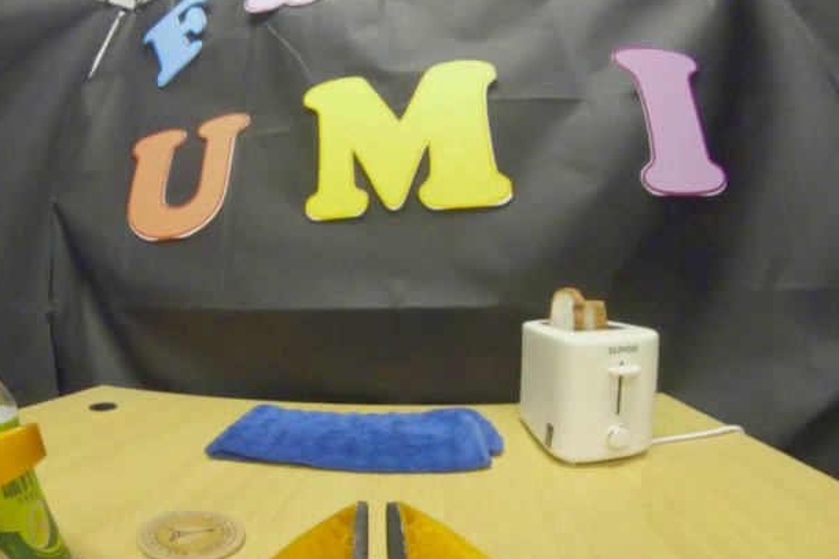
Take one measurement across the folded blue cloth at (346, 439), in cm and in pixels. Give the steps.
True span ≈ 38.2 cm
Opposite edges: (217, 437), (503, 442)
Apparent span = sqrt((503 - 217)^2 + (442 - 437)^2) = 286 px
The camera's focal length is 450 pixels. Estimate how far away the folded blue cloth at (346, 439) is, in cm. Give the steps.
Depth = focal length * true span / apparent span = 450 * 38.2 / 286 = 60.1 cm
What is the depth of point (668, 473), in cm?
41.0
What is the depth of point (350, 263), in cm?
77.7
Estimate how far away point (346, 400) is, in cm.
83.9
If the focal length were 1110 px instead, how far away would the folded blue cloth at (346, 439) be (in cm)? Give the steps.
Depth = focal length * true span / apparent span = 1110 * 38.2 / 286 = 148.3 cm
